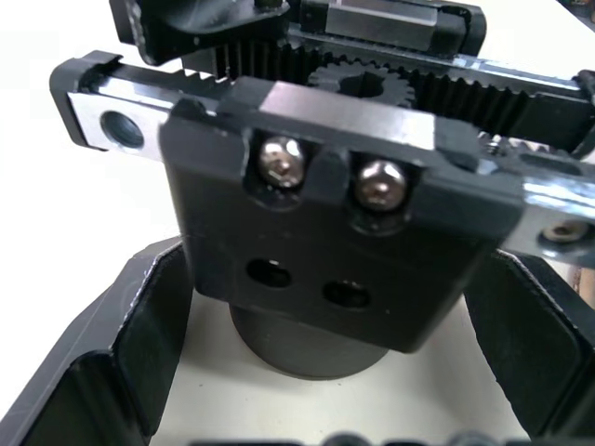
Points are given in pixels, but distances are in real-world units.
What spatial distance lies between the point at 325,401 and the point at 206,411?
26mm

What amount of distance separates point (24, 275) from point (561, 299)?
4.73 inches

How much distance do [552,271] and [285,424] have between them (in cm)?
6.2

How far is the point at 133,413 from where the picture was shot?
0.061m

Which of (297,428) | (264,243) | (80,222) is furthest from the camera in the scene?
(80,222)

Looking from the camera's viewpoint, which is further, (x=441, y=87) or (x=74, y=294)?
(x=74, y=294)

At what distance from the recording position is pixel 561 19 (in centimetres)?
27.6

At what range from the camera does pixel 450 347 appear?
0.301 feet

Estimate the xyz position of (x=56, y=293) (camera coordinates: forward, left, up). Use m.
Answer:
(0.091, 0.061, -0.018)

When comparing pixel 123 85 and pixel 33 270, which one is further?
pixel 33 270

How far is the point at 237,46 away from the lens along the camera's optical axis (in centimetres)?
6.2

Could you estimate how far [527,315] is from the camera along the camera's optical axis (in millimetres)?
67

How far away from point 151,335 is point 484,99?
0.071 m

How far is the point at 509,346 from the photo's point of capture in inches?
2.85

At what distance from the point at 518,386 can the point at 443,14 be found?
0.228 ft

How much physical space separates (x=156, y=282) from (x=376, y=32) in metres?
0.059

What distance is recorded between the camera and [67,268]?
0.315ft

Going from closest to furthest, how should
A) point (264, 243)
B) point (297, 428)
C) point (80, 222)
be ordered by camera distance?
point (264, 243), point (297, 428), point (80, 222)

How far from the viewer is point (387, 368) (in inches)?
3.46

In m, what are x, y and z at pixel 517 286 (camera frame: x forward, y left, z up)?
(0.070, -0.042, -0.013)

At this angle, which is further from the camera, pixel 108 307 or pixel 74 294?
pixel 74 294

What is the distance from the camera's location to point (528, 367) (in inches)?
2.63

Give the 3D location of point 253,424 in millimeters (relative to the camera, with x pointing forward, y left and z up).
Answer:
(77, 10, -43)
